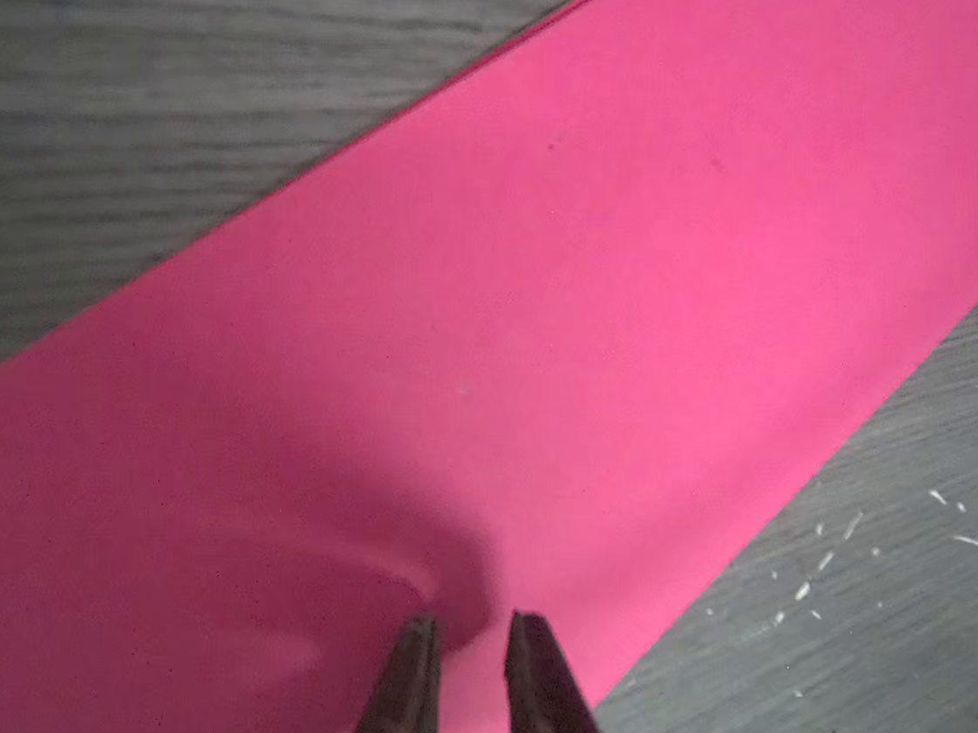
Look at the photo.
Where does the paper near (516, 270) lie vertically with respect to the gripper's line of approach, according to the wrist camera?
Moving 54mm up aligns it.

What's the lateral misalignment of the paper near (516, 270) relative to the jaws?
From here, 8mm right.

The paper near (516, 270) — how far ahead of the fingertips along the approach axis?
The paper near (516, 270): 20mm.

